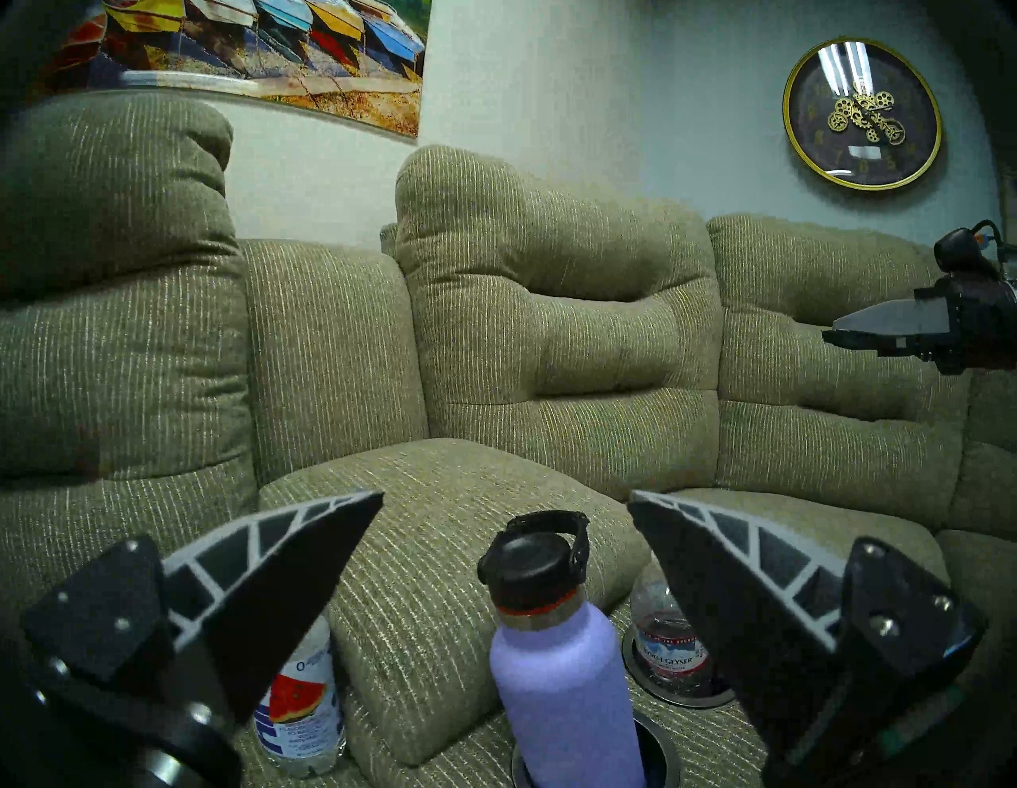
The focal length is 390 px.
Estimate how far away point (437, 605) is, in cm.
24.9
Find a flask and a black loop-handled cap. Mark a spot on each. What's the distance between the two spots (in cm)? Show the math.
Flask: pixel (556, 655), depth ≈ 18.1 cm
Black loop-handled cap: pixel (527, 567), depth ≈ 19.0 cm
Difference across the image ≈ 4.5 cm
Depth difference = 19.0 − 18.1 = 0.9 cm
Total distance = √(difference across the image² + depth difference²) = √(4.5² + 0.9²) = 4.6 cm
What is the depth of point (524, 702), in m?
0.178
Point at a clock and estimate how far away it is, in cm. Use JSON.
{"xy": [831, 116], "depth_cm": 100.0}
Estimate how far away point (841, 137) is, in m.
0.995
